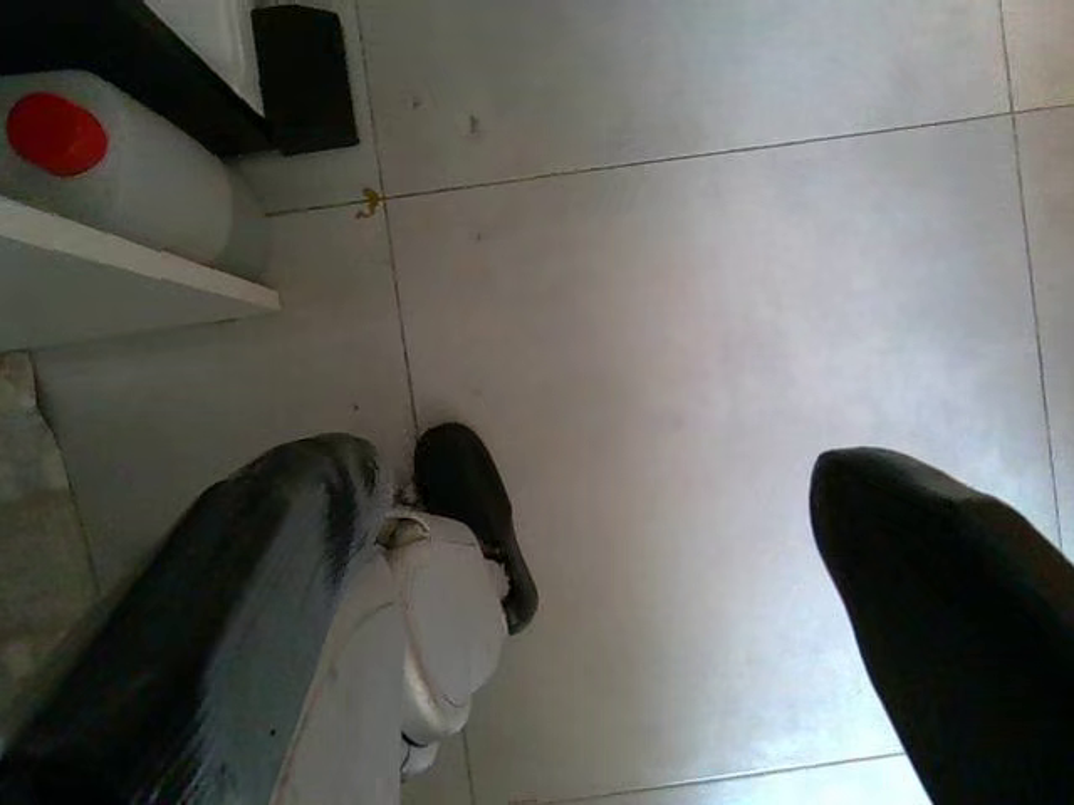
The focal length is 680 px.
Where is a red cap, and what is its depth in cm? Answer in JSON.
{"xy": [101, 151], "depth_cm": 40.5}
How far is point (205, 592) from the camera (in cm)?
6.0
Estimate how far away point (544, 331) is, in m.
0.630
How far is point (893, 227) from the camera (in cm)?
63.2
